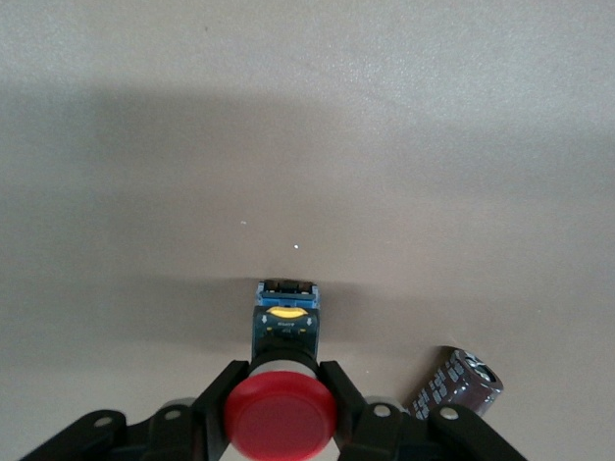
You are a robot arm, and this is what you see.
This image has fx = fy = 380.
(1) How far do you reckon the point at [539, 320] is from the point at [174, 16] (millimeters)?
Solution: 242 millimeters
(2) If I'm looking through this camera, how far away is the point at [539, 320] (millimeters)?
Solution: 215 millimeters
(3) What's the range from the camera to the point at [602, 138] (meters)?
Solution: 0.183 meters
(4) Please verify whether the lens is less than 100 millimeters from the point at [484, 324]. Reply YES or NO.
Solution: NO
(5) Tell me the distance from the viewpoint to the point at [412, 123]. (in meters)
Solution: 0.176 meters
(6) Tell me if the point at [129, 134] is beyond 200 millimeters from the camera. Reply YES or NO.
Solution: NO
